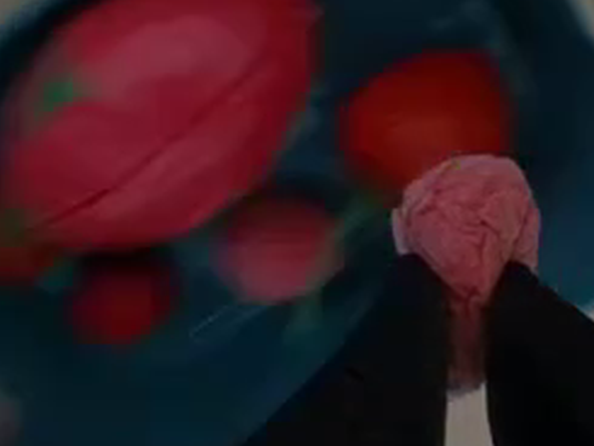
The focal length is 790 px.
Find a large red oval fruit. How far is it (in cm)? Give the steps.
Position in the image: (158, 98)
Opposite edges: (95, 6), (232, 200)
Size in the image = √((232 - 95)² + (200 - 6)²) = 237 px
Real size ≈ 4.4 cm
Distance = focal length × real size / size in the image = 790 × 4.4 / 237 = 14.7 cm
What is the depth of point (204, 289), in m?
0.19
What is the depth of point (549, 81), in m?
0.18
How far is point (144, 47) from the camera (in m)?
0.14
